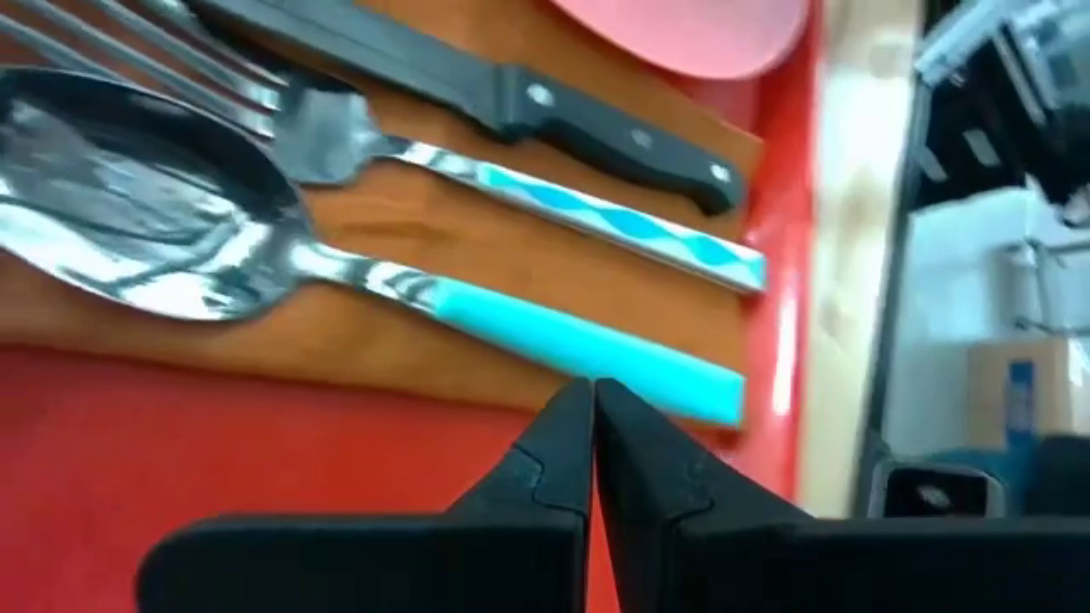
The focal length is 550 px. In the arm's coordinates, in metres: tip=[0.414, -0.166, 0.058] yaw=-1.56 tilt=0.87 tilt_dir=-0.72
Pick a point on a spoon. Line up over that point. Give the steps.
Spoon: at (154, 239)
Going straight down, the gripper lands at: (476, 420)
Offset right in the picture ≈ -0.076 m
Offset up in the picture ≈ 0.030 m
Picture right, in the arm's axes = (cos(yaw), sin(yaw)) = (cos(-1.56), sin(-1.56)) = (0.011, -1.000)
Picture up, in the arm's axes = (-sin(yaw), cos(yaw)) = (1.000, 0.011)
Move = offset right · picture right + offset up · picture up = -0.076 · (0.011, -1.000) + 0.030 · (1.000, 0.011) = (0.029, 0.076) m
Target = tip + move = (0.414, -0.166) + (0.029, 0.076) = (0.443, -0.090) m
Length of the move = √(0.029² + 0.076²) = 0.081 m
Already lined up (within 0.02 m)? 0.081 ≥ 0.02, so no
